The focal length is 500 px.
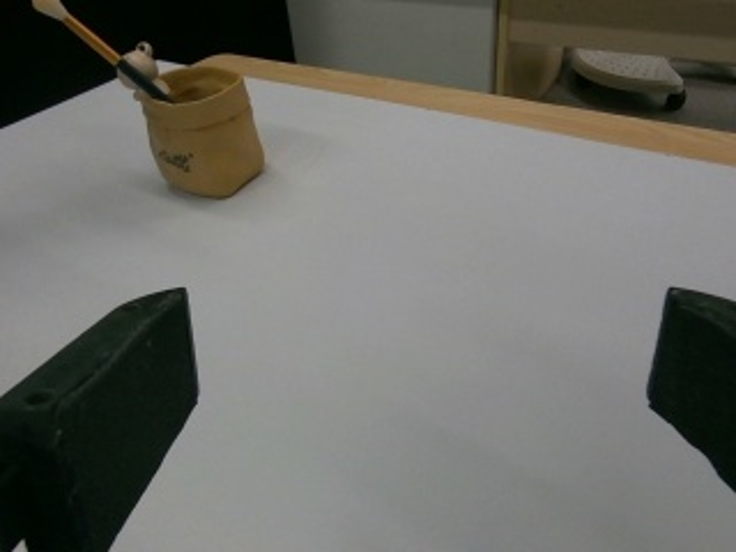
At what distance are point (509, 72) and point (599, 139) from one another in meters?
1.20

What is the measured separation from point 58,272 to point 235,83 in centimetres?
17.4

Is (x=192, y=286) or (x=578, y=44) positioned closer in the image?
(x=192, y=286)

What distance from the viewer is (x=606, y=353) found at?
9.34 inches

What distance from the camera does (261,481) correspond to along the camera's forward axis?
209 mm

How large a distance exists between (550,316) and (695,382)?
18.2cm

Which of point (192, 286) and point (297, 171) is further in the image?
point (297, 171)

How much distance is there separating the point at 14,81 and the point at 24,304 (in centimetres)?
97.3

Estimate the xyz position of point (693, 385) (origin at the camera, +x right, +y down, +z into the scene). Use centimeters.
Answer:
(5.4, 1.8, 8.2)

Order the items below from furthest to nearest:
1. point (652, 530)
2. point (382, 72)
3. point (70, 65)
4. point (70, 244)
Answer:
point (382, 72) → point (70, 65) → point (70, 244) → point (652, 530)

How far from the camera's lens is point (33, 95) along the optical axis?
1.06 metres

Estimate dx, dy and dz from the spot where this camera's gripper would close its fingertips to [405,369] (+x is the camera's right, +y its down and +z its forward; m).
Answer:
(0.008, 0.039, 0.131)

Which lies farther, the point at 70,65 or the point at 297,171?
the point at 70,65

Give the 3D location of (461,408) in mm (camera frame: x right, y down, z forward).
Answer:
(42, 59, 224)

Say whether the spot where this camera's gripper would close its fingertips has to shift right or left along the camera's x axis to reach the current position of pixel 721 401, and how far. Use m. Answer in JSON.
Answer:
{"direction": "right", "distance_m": 0.044}

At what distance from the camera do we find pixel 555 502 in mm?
189

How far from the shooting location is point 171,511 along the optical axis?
0.20 metres

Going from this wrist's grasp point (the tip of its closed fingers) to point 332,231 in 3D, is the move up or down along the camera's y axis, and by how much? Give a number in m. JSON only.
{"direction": "up", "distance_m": 0.036}

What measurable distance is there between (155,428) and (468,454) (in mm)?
158

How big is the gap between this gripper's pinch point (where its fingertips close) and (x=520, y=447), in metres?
0.13

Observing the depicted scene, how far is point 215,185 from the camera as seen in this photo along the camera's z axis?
371 mm

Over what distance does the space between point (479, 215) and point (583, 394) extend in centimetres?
14.5

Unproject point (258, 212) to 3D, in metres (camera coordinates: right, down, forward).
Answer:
(-0.078, -0.045, 0.361)

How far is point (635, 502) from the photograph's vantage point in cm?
18.5

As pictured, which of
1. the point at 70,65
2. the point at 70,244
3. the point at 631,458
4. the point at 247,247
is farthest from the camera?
the point at 70,65

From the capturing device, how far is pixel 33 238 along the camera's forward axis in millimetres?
369

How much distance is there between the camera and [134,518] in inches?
7.94
